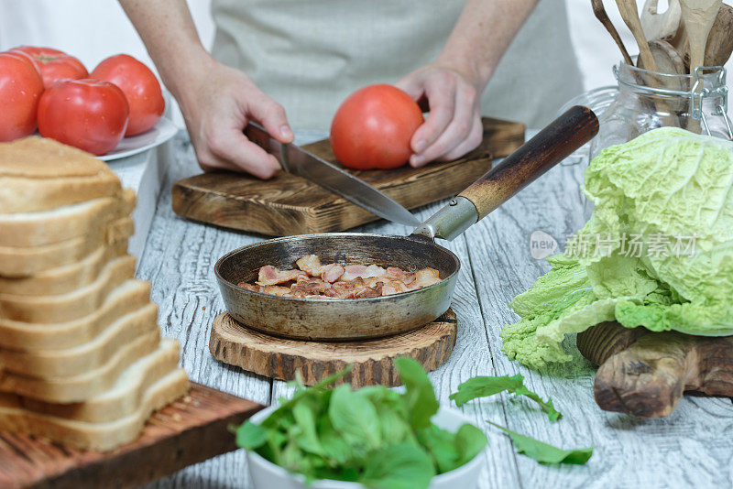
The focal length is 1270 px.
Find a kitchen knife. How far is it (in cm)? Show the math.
Pixel: (331, 178)
Opposite edges: (245, 130), (417, 225)
Apparent span = sqrt((417 - 245)**2 + (225 - 130)**2) = 196 px
True span ~ 18.5 cm
Depth = focal length * true span / apparent span = 1270 * 18.5 / 196 = 119.9 cm
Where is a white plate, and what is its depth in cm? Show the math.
Pixel: (143, 140)
Opposite edges: (99, 158), (176, 125)
Apparent span = sqrt((176 - 99)**2 + (158 - 125)**2) = 84 px
True span ~ 8.6 cm
Depth = focal length * true span / apparent span = 1270 * 8.6 / 84 = 130.0 cm
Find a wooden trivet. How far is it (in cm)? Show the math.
Pixel: (332, 353)
Opposite edges: (211, 352), (451, 350)
Apparent span = sqrt((451 - 211)**2 + (352 - 350)**2) = 240 px
True span ~ 17.4 cm
Depth = focal length * true span / apparent span = 1270 * 17.4 / 240 = 92.1 cm
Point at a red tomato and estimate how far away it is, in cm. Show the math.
Pixel: (375, 128)
Opposite edges: (336, 158), (411, 99)
Apparent span = sqrt((411 - 336)**2 + (158 - 99)**2) = 95 px
True span ~ 9.7 cm
Depth = focal length * true span / apparent span = 1270 * 9.7 / 95 = 129.7 cm
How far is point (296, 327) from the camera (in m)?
0.915
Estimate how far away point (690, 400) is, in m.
0.904
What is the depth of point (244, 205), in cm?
121.6
